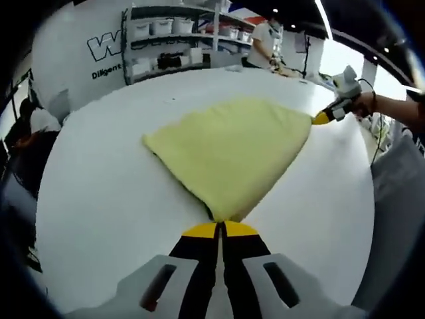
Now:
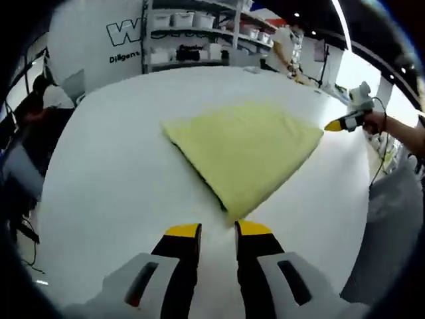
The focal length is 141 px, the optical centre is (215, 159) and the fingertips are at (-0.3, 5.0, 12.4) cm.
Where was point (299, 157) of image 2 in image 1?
[292, 148]
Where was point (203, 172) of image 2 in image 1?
[183, 179]
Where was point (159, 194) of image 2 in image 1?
[142, 209]
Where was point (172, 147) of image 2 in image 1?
[153, 157]
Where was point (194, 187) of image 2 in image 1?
[179, 195]
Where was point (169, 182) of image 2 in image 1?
[151, 195]
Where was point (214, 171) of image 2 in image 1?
[197, 176]
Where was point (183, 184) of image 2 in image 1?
[167, 194]
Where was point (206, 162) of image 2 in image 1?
[187, 168]
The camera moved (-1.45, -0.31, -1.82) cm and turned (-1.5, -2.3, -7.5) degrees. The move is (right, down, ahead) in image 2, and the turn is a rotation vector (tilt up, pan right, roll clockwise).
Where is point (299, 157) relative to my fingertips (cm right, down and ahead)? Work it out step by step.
Match in image 1: (292, 148)
Lens distortion: too large to triangulate
Depth by eye ≈ 24.1 cm
Right of the camera ≈ 16.5 cm
Down from the camera ≈ -0.3 cm
Offset = (right, down, depth) - fingertips = (16.5, -0.3, 24.1) - (-0.3, 5.0, 12.4) = (16.8, -5.3, 11.7) cm
If I closed now, would that point be between the fingertips? no
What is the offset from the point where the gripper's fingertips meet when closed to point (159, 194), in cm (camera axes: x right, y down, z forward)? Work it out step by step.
Match in image 1: (142, 209)
Lens distortion: too large to triangulate
Depth by eye ≈ 16.7 cm
Right of the camera ≈ -7.2 cm
Down from the camera ≈ 4.5 cm
Offset = (right, down, depth) - fingertips = (-7.2, 4.5, 16.7) - (-0.3, 5.0, 12.4) = (-6.9, -0.5, 4.3) cm
If I closed now, would that point be between the fingertips? no
